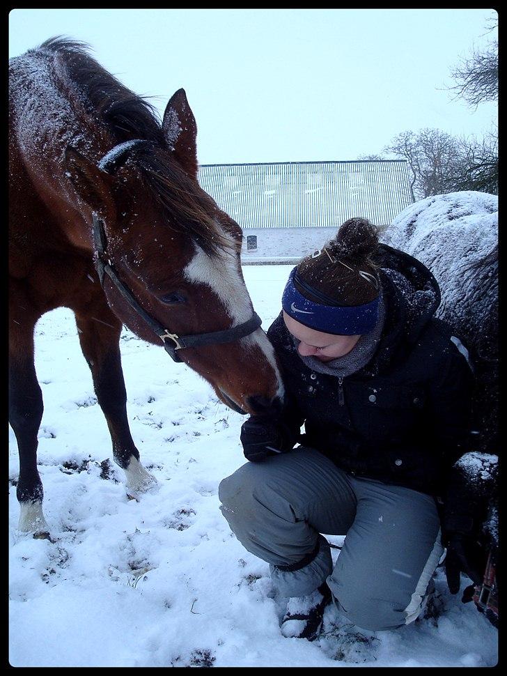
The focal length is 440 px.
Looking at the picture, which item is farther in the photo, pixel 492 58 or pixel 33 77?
pixel 492 58

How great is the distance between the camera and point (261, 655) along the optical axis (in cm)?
155

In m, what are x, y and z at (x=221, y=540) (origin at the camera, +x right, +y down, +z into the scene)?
(-0.16, 1.00, 2.19)

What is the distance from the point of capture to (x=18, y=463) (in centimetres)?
290

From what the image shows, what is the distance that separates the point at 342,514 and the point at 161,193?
1.44 meters

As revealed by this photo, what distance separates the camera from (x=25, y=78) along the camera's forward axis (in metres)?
2.22

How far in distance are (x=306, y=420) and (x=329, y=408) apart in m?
0.21

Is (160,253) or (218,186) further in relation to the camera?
(218,186)

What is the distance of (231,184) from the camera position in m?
23.9

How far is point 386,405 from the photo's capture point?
1.61 meters

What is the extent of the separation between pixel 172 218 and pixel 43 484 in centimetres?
197

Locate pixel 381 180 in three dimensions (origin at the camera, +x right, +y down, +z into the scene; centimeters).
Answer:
(701, -860, 2403)

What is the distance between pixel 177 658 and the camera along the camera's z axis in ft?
5.19

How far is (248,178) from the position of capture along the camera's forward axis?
24.0 metres

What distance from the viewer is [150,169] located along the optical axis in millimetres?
1674

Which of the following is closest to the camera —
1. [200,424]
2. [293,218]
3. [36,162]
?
[36,162]

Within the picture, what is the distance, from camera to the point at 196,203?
169cm

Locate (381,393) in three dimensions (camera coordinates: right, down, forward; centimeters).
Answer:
(47, 20, 160)

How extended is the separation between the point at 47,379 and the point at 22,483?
2.12m

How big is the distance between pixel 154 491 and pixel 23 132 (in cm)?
205

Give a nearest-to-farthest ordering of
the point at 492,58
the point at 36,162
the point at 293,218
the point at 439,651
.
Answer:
the point at 439,651
the point at 36,162
the point at 492,58
the point at 293,218

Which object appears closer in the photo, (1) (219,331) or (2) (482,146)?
(1) (219,331)

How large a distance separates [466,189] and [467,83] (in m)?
4.49
